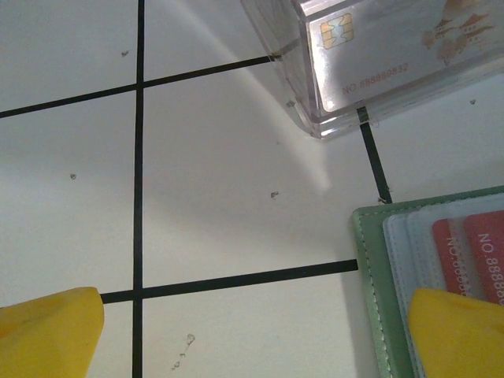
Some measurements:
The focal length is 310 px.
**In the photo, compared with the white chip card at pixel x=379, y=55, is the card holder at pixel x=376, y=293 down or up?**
down

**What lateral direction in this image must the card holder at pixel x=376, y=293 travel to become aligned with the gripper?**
left

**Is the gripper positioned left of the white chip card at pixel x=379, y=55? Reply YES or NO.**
YES

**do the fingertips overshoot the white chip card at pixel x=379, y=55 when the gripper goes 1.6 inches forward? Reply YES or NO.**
NO

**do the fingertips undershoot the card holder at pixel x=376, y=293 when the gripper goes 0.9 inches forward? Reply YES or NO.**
NO

